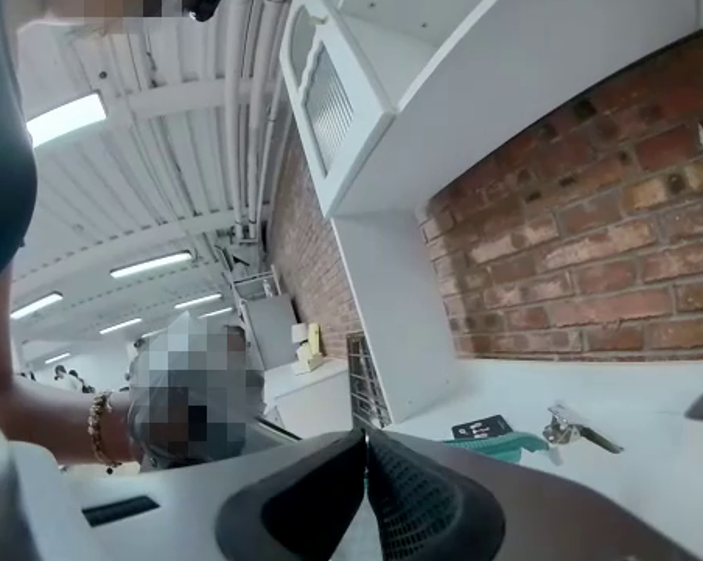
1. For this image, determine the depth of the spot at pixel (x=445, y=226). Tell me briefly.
Depth: 0.629 m.
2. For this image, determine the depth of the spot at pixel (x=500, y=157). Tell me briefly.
Depth: 0.445 m.
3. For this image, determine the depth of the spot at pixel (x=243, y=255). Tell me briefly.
Depth: 3.868 m.
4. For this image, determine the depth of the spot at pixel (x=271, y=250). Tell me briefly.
Depth: 3.563 m.
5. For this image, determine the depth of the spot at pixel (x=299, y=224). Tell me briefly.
Depth: 1.930 m.
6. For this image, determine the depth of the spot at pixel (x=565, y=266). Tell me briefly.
Depth: 0.361 m.
